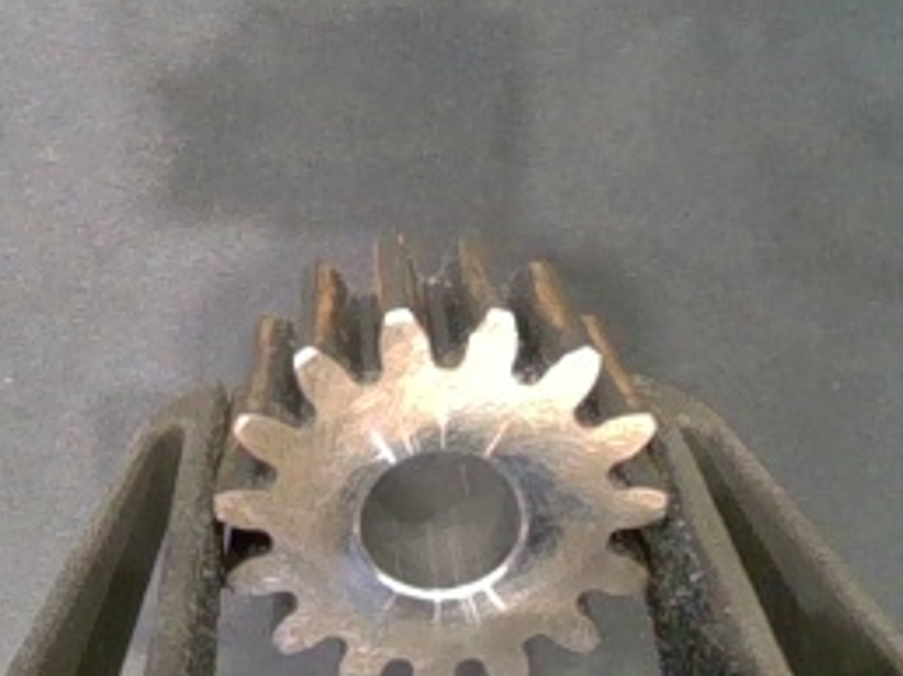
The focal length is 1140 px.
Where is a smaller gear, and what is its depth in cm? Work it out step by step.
Location: (439, 506)
Edge pixels: (217, 512), (649, 440)
Span in the image = √((649 − 217)² + (512 − 440)²) = 438 px
Physical span ≈ 3.9 cm
Depth = focal length × physical span / span in the image = 1140 × 3.9 / 438 = 10.2 cm
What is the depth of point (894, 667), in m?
0.082
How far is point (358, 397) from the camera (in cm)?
9.9
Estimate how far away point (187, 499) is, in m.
0.100
